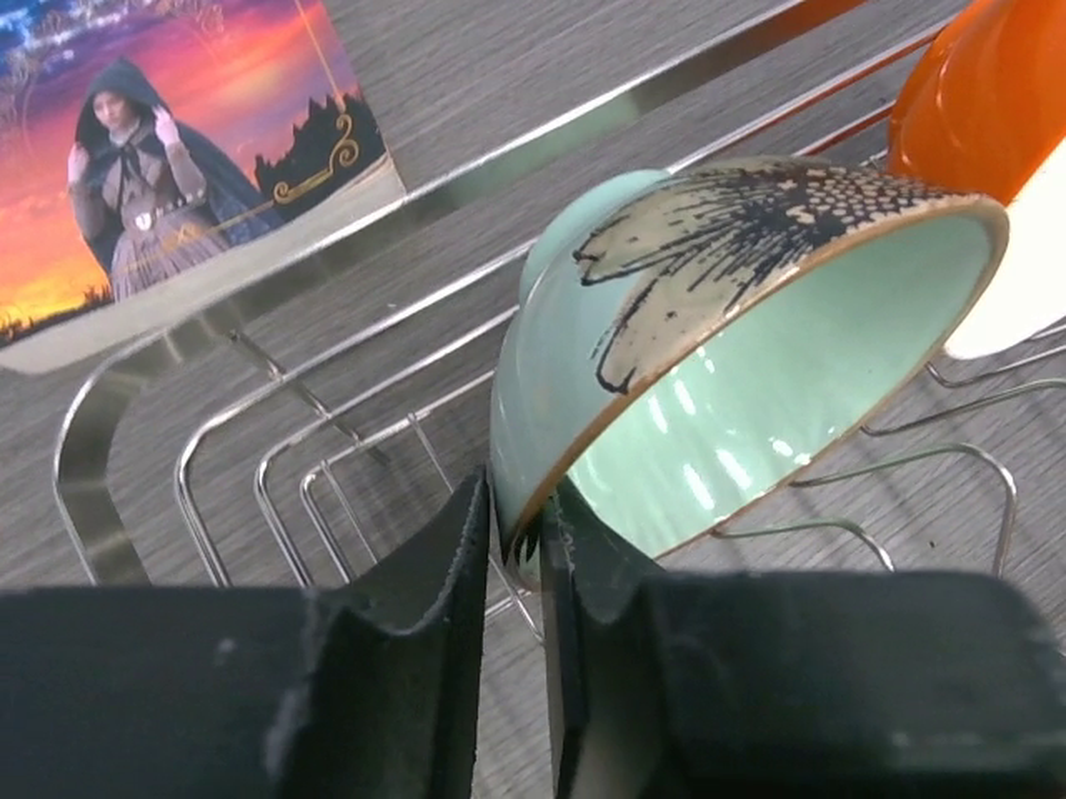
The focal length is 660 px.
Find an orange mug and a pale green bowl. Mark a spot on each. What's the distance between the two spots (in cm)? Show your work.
Orange mug: at (978, 115), depth ≈ 14.5 cm
Pale green bowl: at (720, 317), depth ≈ 8.9 cm
Difference across the image ≈ 9.1 cm
Depth difference = 14.5 − 8.9 = 5.6 cm
Total distance = √(difference across the image² + depth difference²) = √(9.1² + 5.6²) = 10.7 cm
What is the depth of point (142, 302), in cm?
21.0
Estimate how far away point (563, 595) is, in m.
0.08
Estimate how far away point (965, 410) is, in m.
0.23
